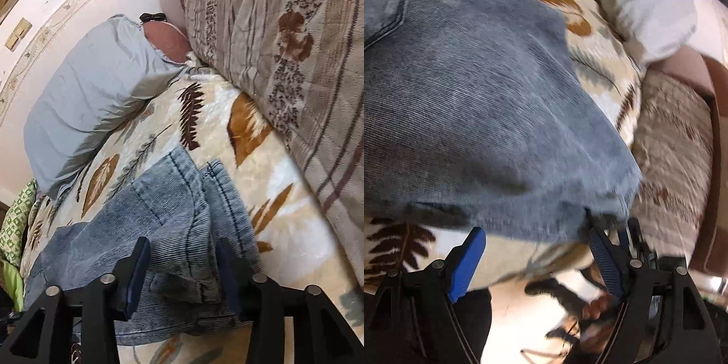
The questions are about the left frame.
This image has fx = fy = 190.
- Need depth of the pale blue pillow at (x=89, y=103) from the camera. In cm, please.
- Approximately 46.7 cm.
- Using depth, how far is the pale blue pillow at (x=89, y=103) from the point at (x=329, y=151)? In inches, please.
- Around 21.7 in, point to point.
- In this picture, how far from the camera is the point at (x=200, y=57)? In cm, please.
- I'd say 42.7 cm.
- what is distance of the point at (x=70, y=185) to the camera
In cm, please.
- Somewhere near 57.4 cm.
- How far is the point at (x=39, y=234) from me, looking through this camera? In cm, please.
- It's 59.3 cm away.
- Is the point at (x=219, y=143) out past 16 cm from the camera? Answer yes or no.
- yes
